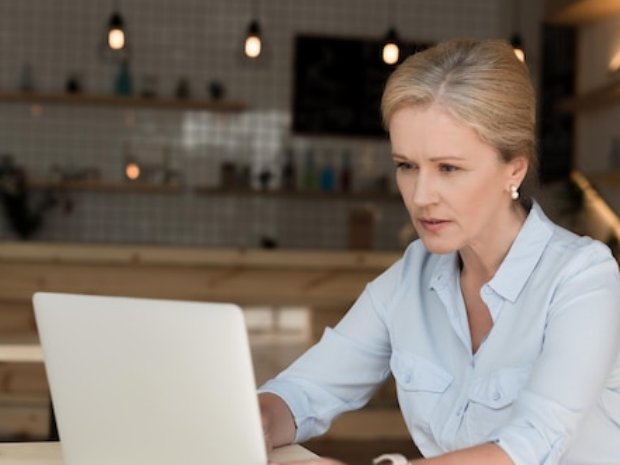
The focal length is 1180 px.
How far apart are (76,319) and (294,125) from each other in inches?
263

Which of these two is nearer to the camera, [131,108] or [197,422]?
[197,422]

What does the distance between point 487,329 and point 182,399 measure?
24.0 inches

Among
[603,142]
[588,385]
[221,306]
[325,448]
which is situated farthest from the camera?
[603,142]

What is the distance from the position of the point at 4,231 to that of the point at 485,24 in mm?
3484

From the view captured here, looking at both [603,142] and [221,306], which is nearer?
[221,306]

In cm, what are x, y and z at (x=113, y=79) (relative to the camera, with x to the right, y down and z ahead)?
(-126, -98, 766)

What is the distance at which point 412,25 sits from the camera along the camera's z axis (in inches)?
313

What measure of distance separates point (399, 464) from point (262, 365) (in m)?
2.13

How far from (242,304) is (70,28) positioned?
303 cm

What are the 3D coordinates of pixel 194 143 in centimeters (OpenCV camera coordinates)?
(-75, -58, 778)

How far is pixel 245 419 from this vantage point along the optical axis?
3.39 feet

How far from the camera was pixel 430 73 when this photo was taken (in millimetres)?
1477

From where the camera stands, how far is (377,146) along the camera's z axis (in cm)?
796

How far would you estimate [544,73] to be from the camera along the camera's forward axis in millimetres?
7816

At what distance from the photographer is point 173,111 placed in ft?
25.5

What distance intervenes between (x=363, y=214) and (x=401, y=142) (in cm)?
558

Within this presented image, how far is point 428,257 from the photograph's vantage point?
1.70m

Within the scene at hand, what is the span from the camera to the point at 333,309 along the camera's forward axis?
17.1ft

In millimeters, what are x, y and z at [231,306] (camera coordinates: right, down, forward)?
(-67, 64, 1012)

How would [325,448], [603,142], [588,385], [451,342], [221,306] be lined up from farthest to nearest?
[603,142] > [325,448] > [451,342] > [588,385] > [221,306]

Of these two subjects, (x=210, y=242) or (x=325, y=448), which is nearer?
(x=325, y=448)

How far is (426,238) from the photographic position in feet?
4.87
